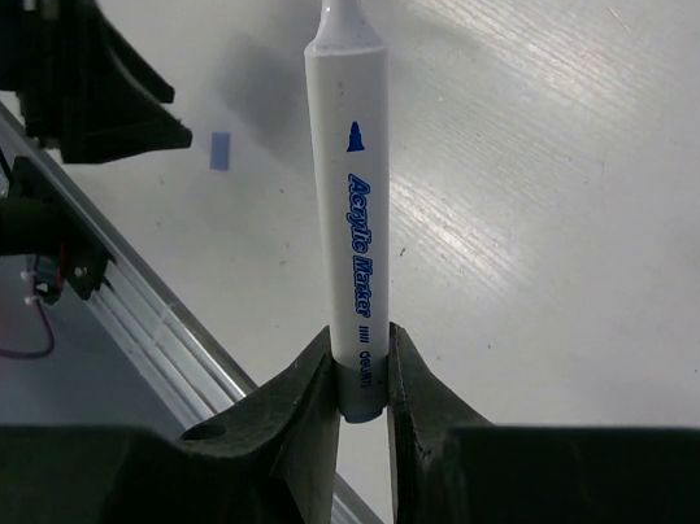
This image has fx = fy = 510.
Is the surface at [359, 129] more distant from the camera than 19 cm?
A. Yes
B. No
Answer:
B. No
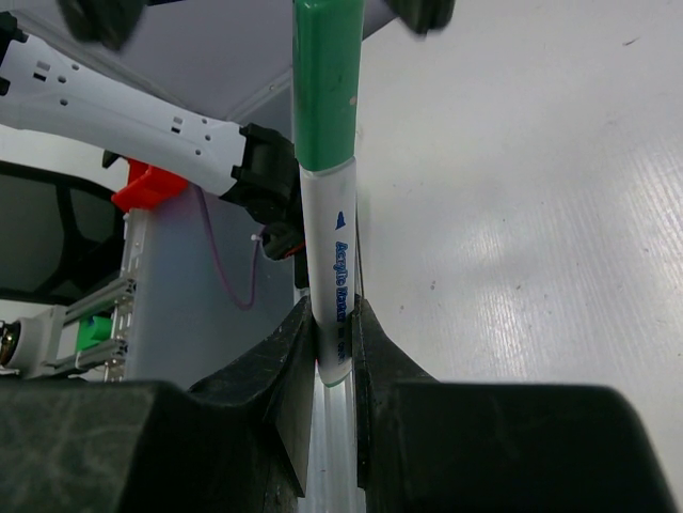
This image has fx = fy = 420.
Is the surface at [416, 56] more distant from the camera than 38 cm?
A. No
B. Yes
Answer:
B. Yes
